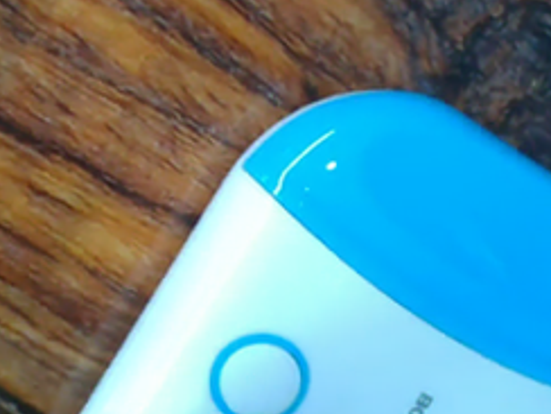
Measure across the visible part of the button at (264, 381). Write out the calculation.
True size ≈ 2.5 cm
Opposite edges: (211, 381), (308, 381)
Size in the image = 308 − 211 = 97 px
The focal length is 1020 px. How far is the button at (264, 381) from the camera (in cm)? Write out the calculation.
Depth = focal length × true size ÷ size in the image = 1020 × 2.5 ÷ 97 = 26.3 cm
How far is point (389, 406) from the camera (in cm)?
27.2
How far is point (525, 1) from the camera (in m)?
0.285
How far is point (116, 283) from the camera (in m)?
0.276
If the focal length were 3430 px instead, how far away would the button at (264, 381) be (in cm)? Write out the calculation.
Depth = focal length × true size ÷ size in the image = 3430 × 2.5 ÷ 97 = 88.4 cm
